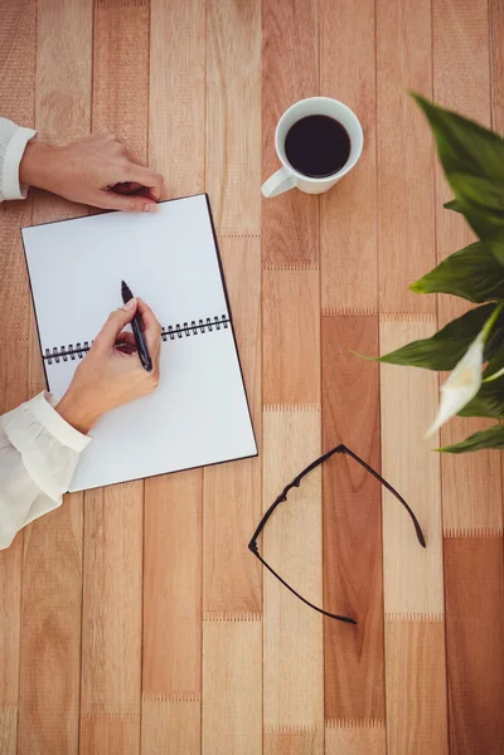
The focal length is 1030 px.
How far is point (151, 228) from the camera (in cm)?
111.7
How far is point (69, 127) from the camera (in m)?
1.131
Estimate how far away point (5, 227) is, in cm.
112.9
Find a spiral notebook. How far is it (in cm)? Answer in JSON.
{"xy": [188, 335], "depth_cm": 110.7}
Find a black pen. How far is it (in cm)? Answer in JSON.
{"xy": [137, 330], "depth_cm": 106.8}
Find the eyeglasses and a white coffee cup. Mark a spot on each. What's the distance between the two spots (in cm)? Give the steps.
Eyeglasses: at (296, 486), depth ≈ 109.8 cm
White coffee cup: at (282, 131), depth ≈ 104.9 cm
Gap in the image plane ≈ 36.7 cm
Depth gap = 109.8 − 104.9 = 4.9 cm
Distance = √(gap in the image plane² + depth gap²) = √(36.7² + 4.9²) = 37.0 cm
